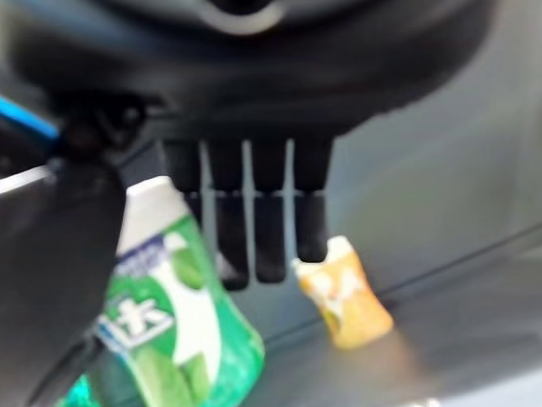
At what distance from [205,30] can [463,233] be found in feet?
1.273

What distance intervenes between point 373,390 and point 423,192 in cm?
28.0

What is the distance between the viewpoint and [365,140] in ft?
1.277

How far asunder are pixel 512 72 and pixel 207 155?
1.370 feet

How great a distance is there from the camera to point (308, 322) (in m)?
0.344

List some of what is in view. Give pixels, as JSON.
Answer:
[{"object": "tilted bottle", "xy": [179, 321]}, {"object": "small orange pack", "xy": [342, 298]}]

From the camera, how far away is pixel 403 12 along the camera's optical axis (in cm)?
4.6

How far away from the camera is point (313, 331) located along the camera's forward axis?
338 millimetres

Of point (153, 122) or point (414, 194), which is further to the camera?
point (414, 194)

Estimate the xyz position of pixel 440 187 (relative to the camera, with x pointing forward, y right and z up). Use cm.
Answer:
(36.1, 20.3, 2.0)

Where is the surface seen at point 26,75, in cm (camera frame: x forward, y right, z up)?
(5.0, -4.4, 2.3)

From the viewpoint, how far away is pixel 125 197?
0.062 metres

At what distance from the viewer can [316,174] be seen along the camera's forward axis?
112 mm

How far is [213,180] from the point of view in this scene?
0.111 meters

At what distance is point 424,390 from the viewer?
0.120m

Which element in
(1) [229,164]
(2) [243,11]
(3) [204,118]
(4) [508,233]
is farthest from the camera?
(4) [508,233]
